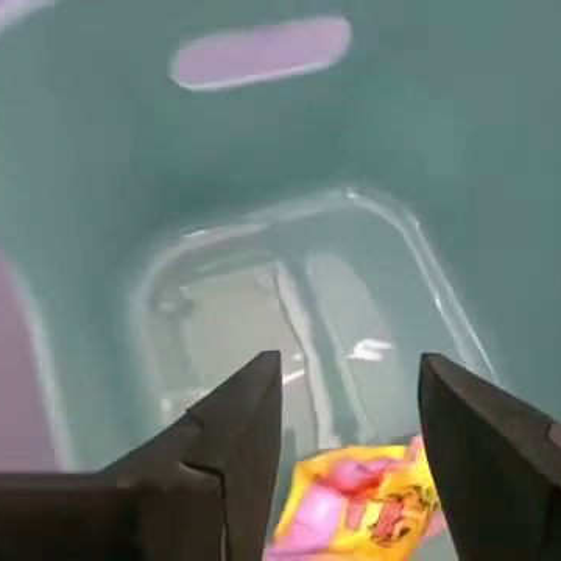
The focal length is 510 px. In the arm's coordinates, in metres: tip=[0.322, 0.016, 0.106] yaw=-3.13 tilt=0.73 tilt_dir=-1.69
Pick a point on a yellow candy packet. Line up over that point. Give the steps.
Yellow candy packet: at (362, 497)
Spot straight below the gripper: (304, 419)
Error right in the image: about 0.018 m
Error up in the image: about -0.030 m
Image right, in the arm's axes = (cos(yaw), sin(yaw)) = (cos(-3.13), sin(-3.13)) = (-1.000, -0.012)
Image up, in the arm's axes = (-sin(yaw), cos(yaw)) = (0.012, -1.000)
Move = error right * image right + error up * image up = 0.018 * (-1.000, -0.012) + (-0.030) * (0.012, -1.000) = (-0.018, 0.030) m
New position = tip + move = (0.322, 0.016) + (-0.018, 0.030) = (0.304, 0.046) m
Length of the move = sqrt((-0.018)^2 + 0.030^2) = 0.035 m
Already lined up (within 0.02 m)? 0.035 >= 0.02, so no
